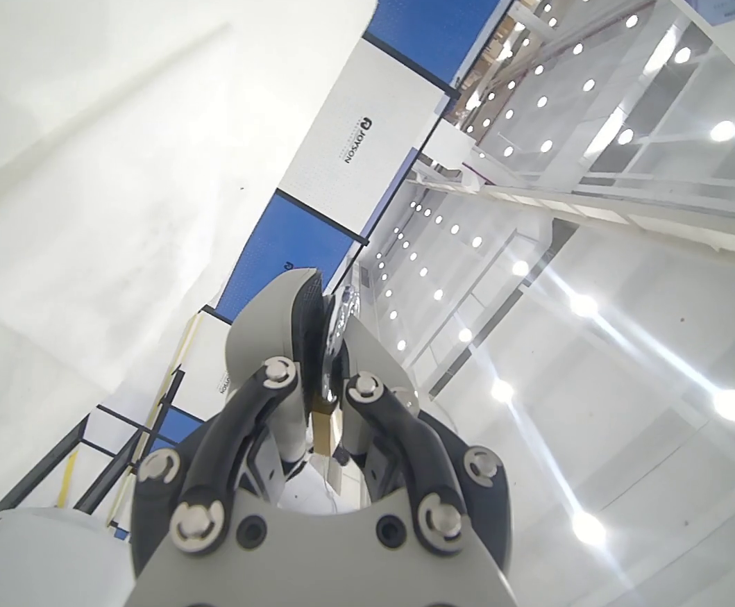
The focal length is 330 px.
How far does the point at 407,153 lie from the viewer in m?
2.99

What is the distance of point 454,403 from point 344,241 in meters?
8.54

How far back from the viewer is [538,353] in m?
9.36

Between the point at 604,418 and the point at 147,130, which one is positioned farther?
the point at 604,418

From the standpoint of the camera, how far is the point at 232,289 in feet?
11.21

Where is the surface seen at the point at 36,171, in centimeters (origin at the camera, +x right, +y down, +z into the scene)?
(-13.8, -5.6, 11.8)

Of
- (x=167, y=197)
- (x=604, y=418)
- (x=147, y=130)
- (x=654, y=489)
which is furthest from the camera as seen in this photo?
(x=604, y=418)

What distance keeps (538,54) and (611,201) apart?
681.5cm

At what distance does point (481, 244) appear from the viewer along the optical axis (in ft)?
37.83

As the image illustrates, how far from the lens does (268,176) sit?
0.50 meters

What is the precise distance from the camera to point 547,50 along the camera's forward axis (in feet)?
34.78

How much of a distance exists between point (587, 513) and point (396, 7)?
9548 mm

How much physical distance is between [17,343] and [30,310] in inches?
0.95

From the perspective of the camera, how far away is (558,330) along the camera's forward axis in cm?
917.1

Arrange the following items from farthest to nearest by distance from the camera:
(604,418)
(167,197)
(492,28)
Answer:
(604,418), (492,28), (167,197)

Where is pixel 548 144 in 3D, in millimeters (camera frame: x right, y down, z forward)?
(5396, -4751, 10204)

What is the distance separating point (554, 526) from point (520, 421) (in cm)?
244.8

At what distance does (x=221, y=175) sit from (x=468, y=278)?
11632mm

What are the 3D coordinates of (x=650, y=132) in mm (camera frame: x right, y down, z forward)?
(6312, -3789, 7520)

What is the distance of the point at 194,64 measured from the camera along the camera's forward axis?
178mm

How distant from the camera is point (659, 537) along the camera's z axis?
608.8 centimetres

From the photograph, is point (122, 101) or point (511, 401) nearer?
point (122, 101)

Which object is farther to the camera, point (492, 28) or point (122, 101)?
point (492, 28)
